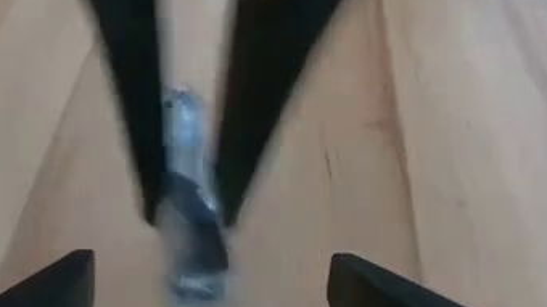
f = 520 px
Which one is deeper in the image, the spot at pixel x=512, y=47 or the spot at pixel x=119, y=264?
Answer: The spot at pixel x=512, y=47 is deeper.
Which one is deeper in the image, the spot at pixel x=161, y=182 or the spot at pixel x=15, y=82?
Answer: The spot at pixel x=15, y=82 is deeper.
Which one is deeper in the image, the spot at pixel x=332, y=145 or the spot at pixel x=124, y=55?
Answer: The spot at pixel x=332, y=145 is deeper.
